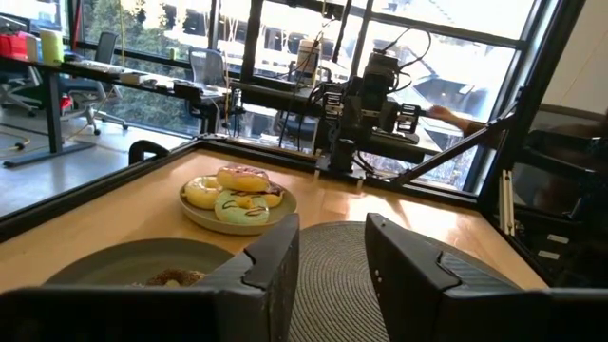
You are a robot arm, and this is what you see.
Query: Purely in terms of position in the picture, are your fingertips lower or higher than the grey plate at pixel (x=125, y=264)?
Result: higher
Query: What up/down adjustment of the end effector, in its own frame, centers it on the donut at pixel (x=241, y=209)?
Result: down: 5.7 inches
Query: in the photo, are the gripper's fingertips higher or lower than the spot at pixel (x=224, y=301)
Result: higher
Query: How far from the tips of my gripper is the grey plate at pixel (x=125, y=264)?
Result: roughly 12.4 inches
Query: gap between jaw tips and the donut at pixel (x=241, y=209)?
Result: roughly 14.0 inches
